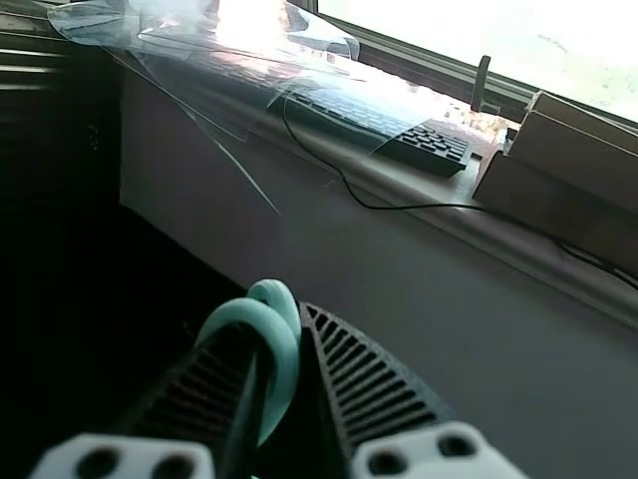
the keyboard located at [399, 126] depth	20.8 in
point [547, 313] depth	16.5 in
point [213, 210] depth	26.0 in
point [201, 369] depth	3.9 in
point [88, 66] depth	27.9 in
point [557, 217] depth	16.0 in
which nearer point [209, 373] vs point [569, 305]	point [209, 373]
